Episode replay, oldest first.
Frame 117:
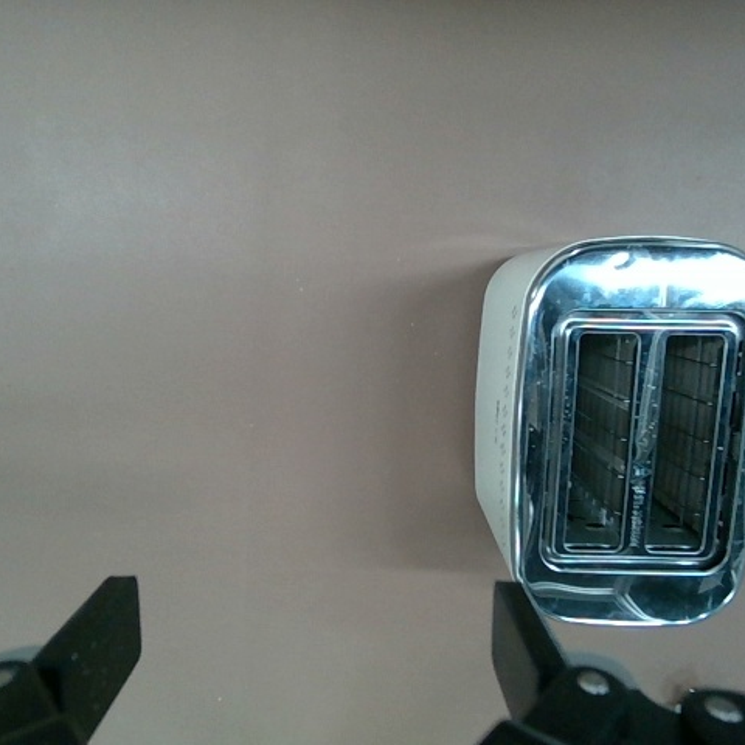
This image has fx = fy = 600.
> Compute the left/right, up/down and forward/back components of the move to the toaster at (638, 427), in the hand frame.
Move 18.8cm right, 0.2cm up and 21.3cm forward.
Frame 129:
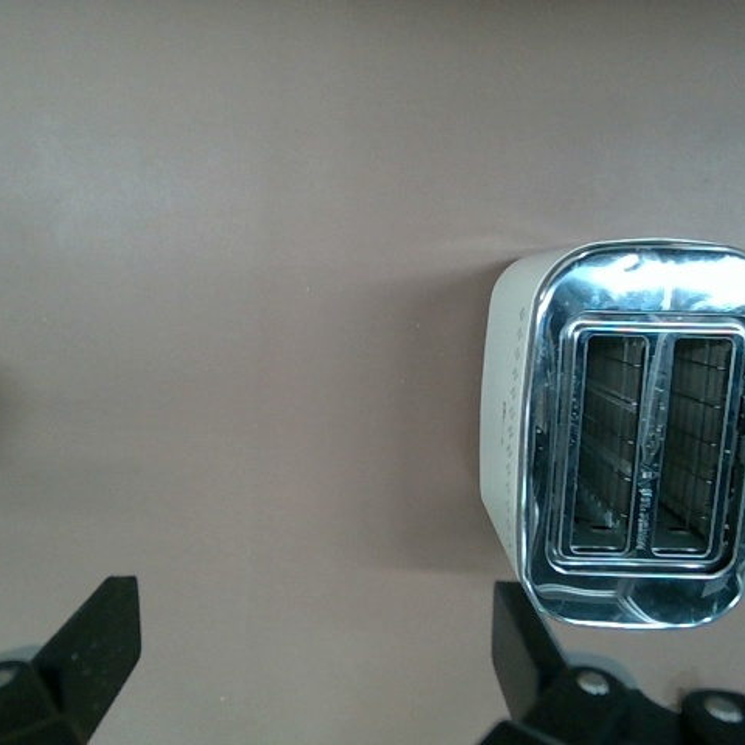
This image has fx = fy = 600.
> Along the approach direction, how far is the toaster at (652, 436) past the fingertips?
Something like 21.0cm.
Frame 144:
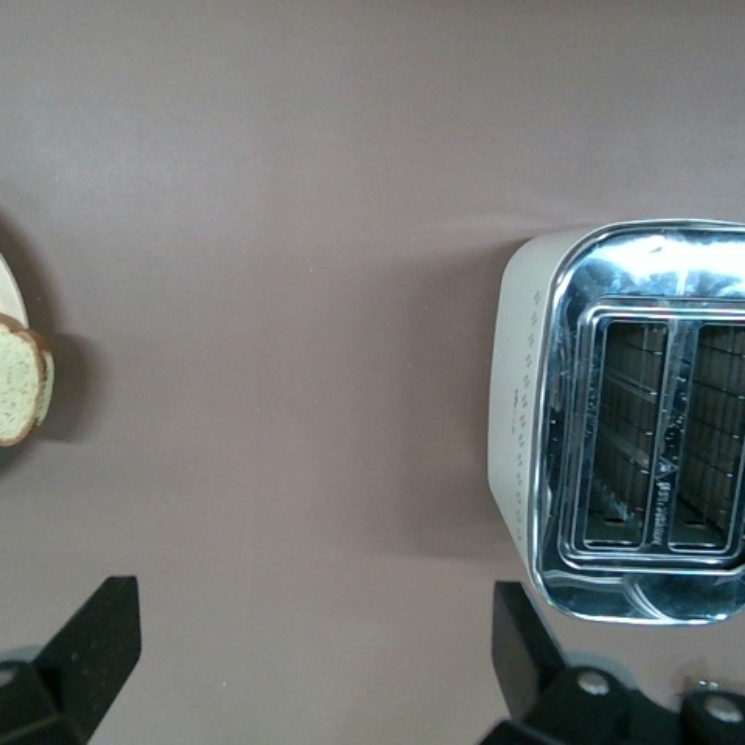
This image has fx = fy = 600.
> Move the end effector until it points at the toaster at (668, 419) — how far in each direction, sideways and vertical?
Needs 19.5cm right and 1.1cm up to point at the toaster at (668, 419).
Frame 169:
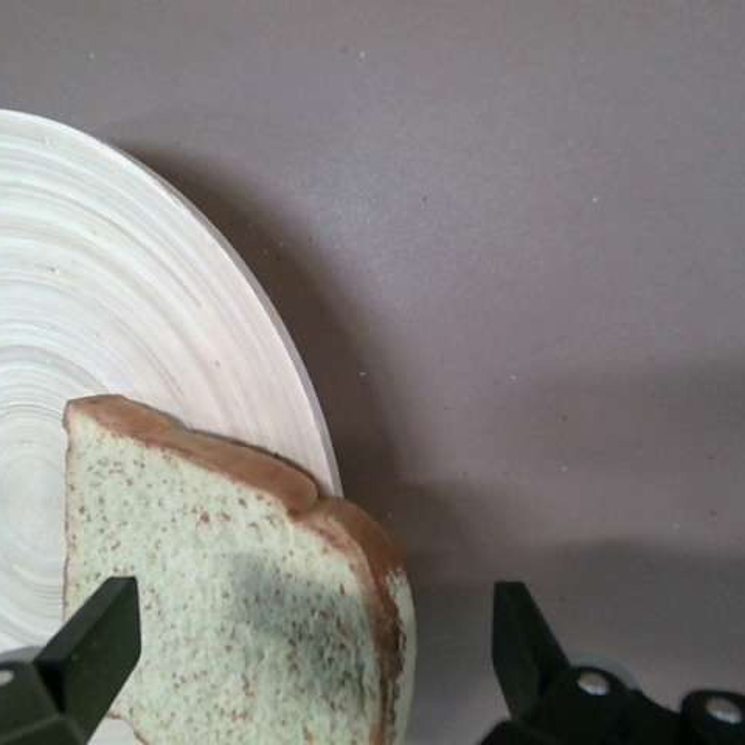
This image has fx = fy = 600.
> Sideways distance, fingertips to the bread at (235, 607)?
Roughly 2.6cm left for the bread at (235, 607).
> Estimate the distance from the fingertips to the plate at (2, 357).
roughly 16.1cm
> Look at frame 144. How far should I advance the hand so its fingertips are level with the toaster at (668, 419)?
It's 19.2cm.
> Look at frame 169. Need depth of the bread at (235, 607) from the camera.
Looks like 17.3cm.
